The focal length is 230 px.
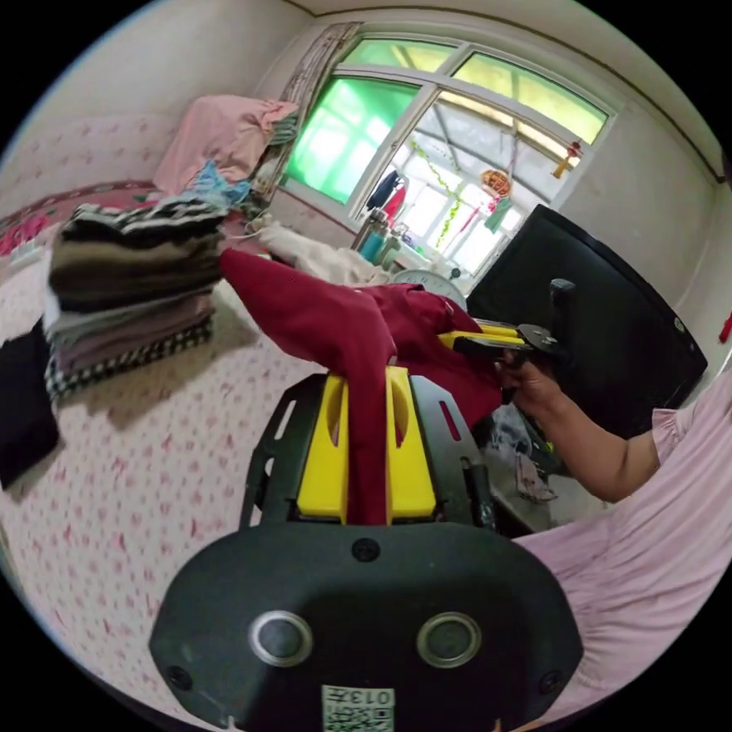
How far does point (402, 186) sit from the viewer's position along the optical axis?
8.604 feet

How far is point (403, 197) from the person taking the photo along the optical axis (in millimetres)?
2688

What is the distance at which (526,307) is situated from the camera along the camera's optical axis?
0.69 m

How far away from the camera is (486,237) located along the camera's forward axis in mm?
2622

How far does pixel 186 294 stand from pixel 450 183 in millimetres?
3395

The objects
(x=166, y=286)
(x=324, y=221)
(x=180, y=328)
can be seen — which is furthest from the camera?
(x=324, y=221)

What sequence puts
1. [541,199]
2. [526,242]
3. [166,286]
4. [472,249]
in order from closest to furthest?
[166,286], [526,242], [541,199], [472,249]

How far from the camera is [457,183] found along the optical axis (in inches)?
92.73

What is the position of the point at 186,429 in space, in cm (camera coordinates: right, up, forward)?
(-27.8, -9.8, 29.2)

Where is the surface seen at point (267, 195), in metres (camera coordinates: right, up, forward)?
(-0.683, 1.175, 1.286)

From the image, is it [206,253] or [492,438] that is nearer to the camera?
[206,253]

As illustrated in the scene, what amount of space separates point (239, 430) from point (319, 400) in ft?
1.05

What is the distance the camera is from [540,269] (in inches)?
24.55

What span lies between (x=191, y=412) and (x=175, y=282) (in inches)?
8.34

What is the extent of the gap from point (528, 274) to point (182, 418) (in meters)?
1.01

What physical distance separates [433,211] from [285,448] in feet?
11.89

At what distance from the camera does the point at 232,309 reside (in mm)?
525

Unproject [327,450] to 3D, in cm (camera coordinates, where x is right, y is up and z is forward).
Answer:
(-1.3, -2.9, 7.7)

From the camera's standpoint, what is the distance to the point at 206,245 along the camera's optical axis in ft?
1.01

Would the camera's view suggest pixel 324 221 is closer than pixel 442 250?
Yes

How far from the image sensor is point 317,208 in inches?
48.94

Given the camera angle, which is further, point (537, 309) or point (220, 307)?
point (537, 309)

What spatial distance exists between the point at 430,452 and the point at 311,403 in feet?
0.17
